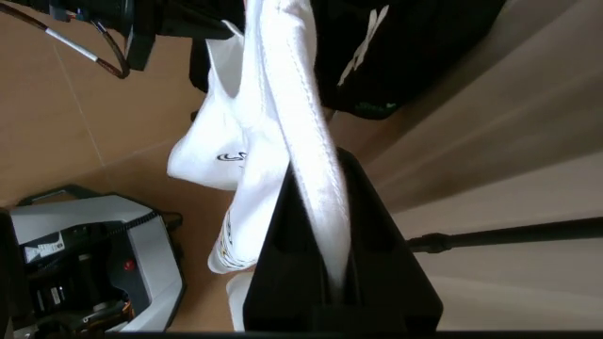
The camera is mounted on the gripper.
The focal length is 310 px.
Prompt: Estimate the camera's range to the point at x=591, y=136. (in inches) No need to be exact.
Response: 16

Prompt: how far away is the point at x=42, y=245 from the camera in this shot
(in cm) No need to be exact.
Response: 81

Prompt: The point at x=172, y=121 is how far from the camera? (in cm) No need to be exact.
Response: 123

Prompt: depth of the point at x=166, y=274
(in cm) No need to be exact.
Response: 88

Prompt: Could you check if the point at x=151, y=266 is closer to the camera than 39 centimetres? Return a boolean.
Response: false

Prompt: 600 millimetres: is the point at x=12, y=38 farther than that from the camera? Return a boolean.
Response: true

